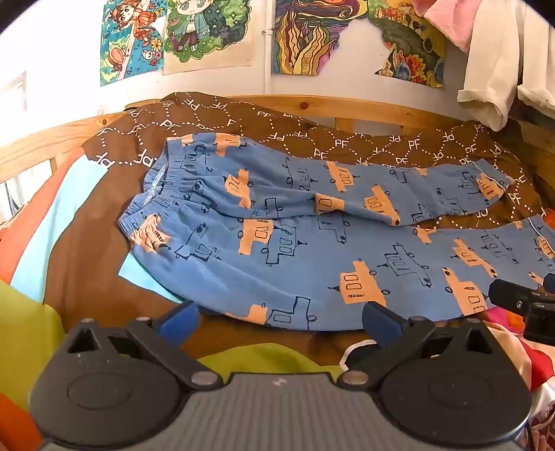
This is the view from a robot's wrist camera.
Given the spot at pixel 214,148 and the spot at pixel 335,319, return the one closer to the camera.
the spot at pixel 335,319
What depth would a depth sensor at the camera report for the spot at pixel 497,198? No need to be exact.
14 inches
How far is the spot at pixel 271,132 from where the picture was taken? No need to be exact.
20 inches
